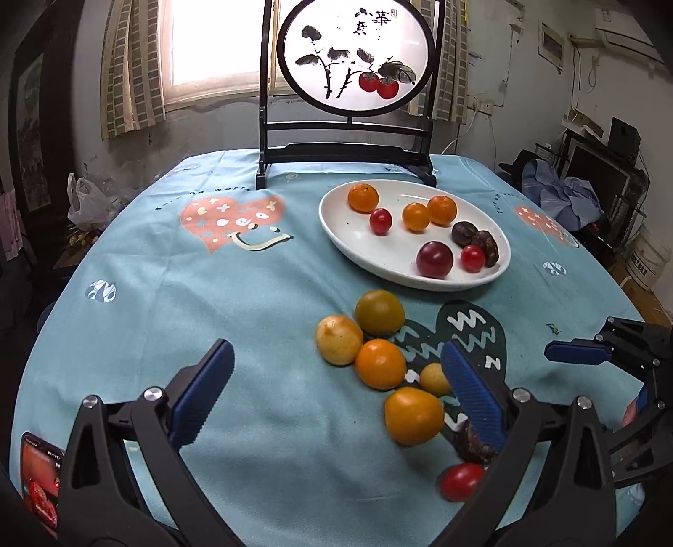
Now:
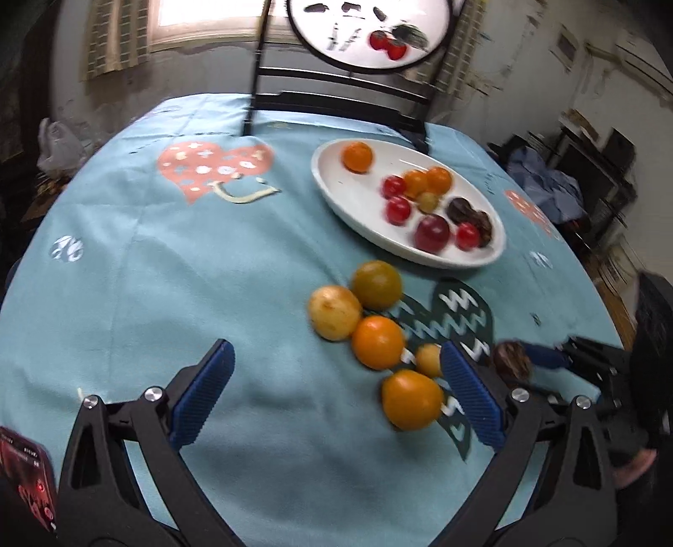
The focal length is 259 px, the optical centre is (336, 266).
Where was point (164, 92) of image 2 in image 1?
[184, 149]
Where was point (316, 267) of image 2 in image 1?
[324, 301]
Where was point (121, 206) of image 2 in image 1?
[150, 256]
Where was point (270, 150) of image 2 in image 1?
[281, 200]
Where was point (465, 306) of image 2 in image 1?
[472, 324]
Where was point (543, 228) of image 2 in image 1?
[557, 237]
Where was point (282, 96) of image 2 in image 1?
[288, 148]
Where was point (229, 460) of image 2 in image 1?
[239, 470]
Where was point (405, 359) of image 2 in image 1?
[409, 379]
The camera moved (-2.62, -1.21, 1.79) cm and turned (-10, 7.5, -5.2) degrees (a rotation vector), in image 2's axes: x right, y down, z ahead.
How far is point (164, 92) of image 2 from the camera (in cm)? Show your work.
Match in image 1: (184, 149)
Lens distortion: too large to triangulate
Depth ≈ 71.3 cm
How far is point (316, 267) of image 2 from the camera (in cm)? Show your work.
Match in image 1: (324, 301)
Lens distortion: small
With the camera's turn undone = (324, 301) rotated by (10, -7.5, 5.2) degrees = (289, 253)
Parallax in x = 289 - 316 = -27 px
Pixels from centre = 289 - 336 = -47 px
Depth = (focal length * move right - pixels from centre * move ahead) / parallax = (259 * (-2.62) - (-47) * 1.79) / (-27) = (-678.58 - (-84.13)) / (-27) = -594.45 / (-27) = 22.0 cm
